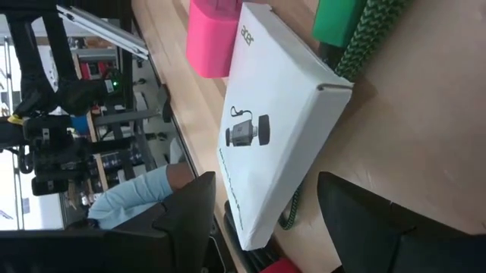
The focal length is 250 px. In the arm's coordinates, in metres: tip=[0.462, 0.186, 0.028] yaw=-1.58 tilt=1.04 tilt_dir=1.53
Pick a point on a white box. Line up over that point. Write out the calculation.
White box: at (277, 136)
Going straight down, the gripper lands at: (271, 178)
Gap right in the picture ≈ 0.003 m
Gap up in the picture ≈ 0.021 m
Picture right, in the arm's axes = (cos(yaw), sin(yaw)) = (cos(-1.58), sin(-1.58)) = (-0.009, -1.000)
Picture up, in the arm's axes = (-sin(yaw), cos(yaw)) = (1.000, -0.009)
Move = gap right * picture right + gap up * picture up = 0.003 * (-0.009, -1.000) + 0.021 * (1.000, -0.009) = (0.021, -0.003) m
New position = tip + move = (0.462, 0.186) + (0.021, -0.003) = (0.483, 0.183) m
Length of the move = sqrt(0.021^2 + (-0.003)^2) = 0.021 m
Already lined up (within 0.02 m)? 0.021 >= 0.02, so no
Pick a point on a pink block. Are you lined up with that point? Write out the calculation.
Pink block: at (221, 34)
Going straight down, the gripper lands at: (271, 178)
Gap right in the picture ≈ -0.058 m
Gap up in the picture ≈ 0.063 m
Picture right, in the arm's axes = (cos(yaw), sin(yaw)) = (cos(-1.58), sin(-1.58)) = (-0.009, -1.000)
Picture up, in the arm's axes = (-sin(yaw), cos(yaw)) = (1.000, -0.009)
Move = gap right * picture right + gap up * picture up = -0.058 * (-0.009, -1.000) + 0.063 * (1.000, -0.009) = (0.064, 0.057) m
New position = tip + move = (0.462, 0.186) + (0.064, 0.057) = (0.526, 0.243) m
Length of the move = sqrt(0.064^2 + 0.057^2) = 0.086 m
Lined up (within 0.02 m)? 0.086 >= 0.02, so no
